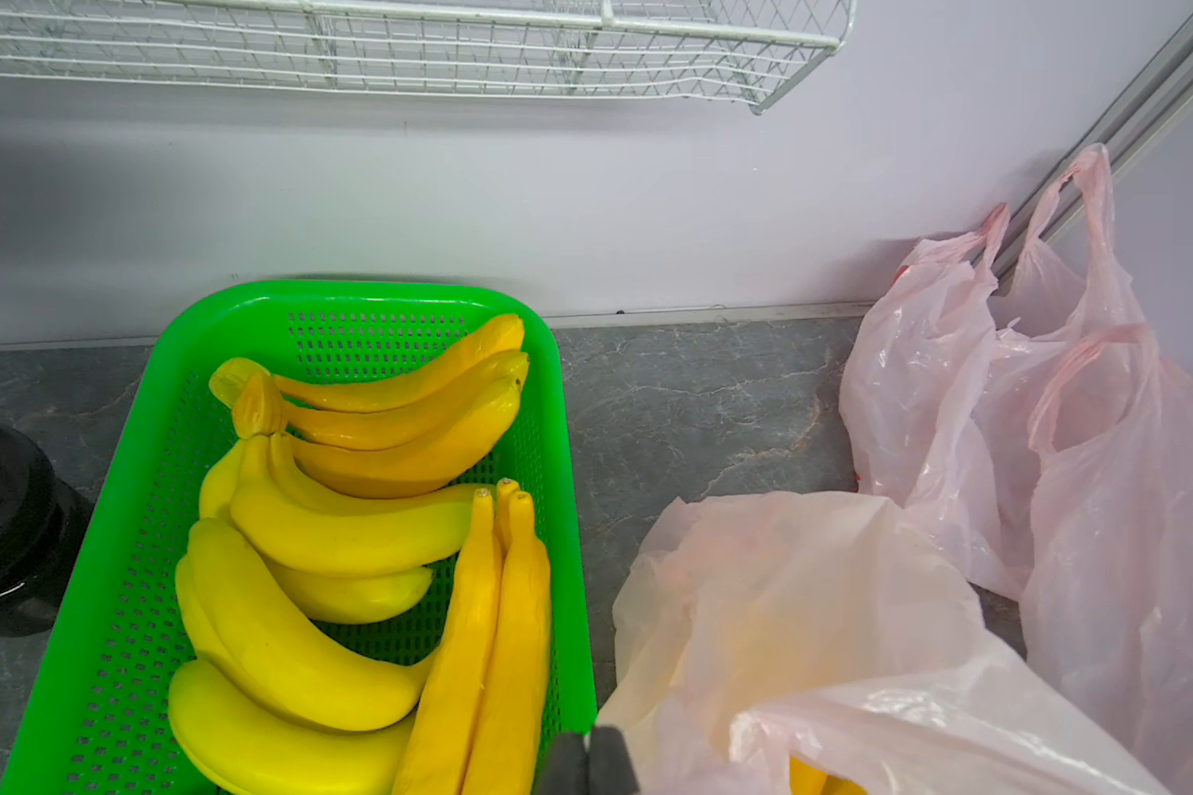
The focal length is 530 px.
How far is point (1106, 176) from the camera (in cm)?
47.8
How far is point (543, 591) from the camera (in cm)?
30.3
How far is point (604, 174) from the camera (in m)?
0.45
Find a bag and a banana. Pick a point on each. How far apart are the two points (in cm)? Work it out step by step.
Bag: at (1148, 512), depth ≈ 38.1 cm
Banana: at (335, 687), depth ≈ 27.5 cm
Offset in the image plane ≈ 54.0 cm
Depth offset = 38.1 - 27.5 = 10.6 cm
Straight-line distance = √(offset in the image plane² + depth offset²) = √(54.0² + 10.6²) = 55.0 cm
